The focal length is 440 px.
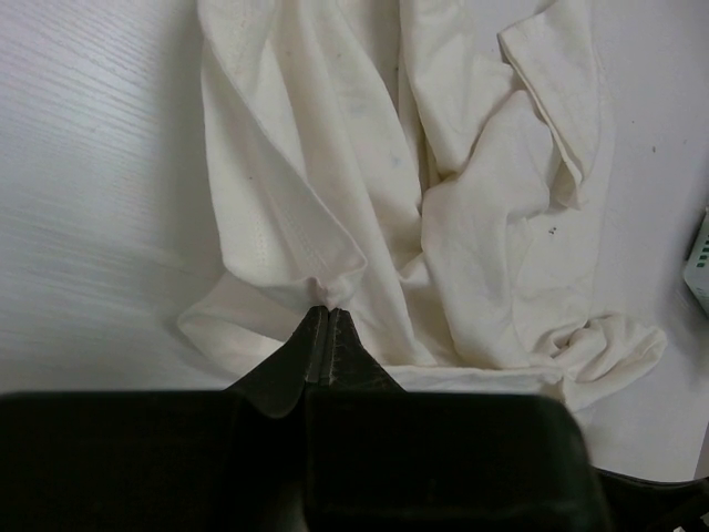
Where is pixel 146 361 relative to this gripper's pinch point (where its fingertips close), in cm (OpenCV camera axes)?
(-9.3, 2.8, 6.3)

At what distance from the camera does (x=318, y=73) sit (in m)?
0.211

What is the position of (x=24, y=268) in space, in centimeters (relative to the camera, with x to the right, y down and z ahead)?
(-13.6, -0.1, 18.2)

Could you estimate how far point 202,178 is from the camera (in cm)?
21.5

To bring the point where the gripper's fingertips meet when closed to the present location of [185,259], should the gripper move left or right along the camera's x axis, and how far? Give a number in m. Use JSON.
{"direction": "left", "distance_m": 0.075}

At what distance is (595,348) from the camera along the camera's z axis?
388 mm

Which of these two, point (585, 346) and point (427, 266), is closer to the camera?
point (427, 266)

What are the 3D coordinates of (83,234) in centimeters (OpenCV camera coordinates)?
(-11.7, -1.6, 19.2)

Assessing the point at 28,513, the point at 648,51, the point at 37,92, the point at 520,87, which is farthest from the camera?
the point at 648,51

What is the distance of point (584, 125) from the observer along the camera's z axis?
33.4 centimetres

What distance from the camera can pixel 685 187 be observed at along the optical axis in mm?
507

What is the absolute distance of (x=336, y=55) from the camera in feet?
0.732

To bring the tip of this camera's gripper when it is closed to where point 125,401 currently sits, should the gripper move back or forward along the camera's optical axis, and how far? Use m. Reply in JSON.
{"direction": "back", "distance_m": 0.116}

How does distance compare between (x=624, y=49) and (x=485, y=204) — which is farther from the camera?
(x=624, y=49)

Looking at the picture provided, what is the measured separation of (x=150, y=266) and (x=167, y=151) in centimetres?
5.6

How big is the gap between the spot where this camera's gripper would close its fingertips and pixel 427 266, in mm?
121

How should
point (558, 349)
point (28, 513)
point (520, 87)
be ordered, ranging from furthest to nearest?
point (558, 349) > point (520, 87) > point (28, 513)

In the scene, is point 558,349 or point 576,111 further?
point 558,349

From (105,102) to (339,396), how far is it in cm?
20.5

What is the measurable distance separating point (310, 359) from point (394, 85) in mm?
218

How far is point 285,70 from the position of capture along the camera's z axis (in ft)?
0.705

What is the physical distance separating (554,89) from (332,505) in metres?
0.373

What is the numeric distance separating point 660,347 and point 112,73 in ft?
1.642

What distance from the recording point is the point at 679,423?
593mm

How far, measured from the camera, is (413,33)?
0.235 m

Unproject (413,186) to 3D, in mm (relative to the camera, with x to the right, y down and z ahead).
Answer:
(40, -50, 259)
